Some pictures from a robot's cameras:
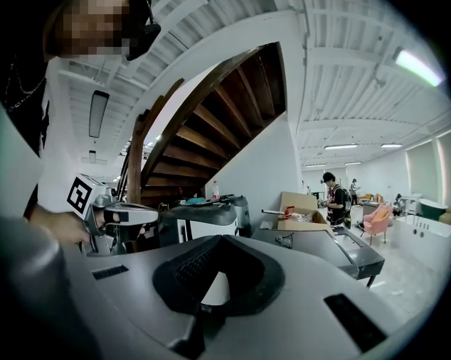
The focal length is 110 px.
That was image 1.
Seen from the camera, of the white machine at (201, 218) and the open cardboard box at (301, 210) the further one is the open cardboard box.
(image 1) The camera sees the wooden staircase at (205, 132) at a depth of 4.2 feet.
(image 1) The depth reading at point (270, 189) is 5.8 feet.
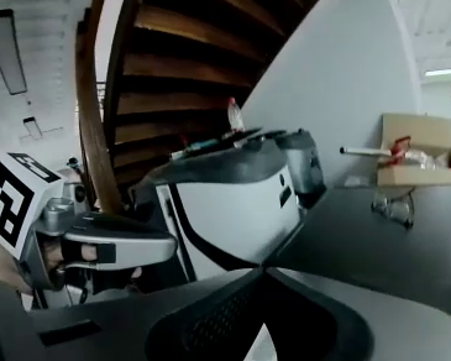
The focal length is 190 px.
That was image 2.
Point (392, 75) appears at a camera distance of 3.1 feet.
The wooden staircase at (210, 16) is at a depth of 3.2 feet.
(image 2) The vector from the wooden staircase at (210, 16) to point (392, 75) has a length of 4.6 feet.
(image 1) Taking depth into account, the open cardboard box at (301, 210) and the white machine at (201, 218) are 4.8 feet apart.
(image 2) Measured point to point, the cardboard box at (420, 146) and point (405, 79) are 1.8 feet apart.
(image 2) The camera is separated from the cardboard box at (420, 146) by 2.8 feet.
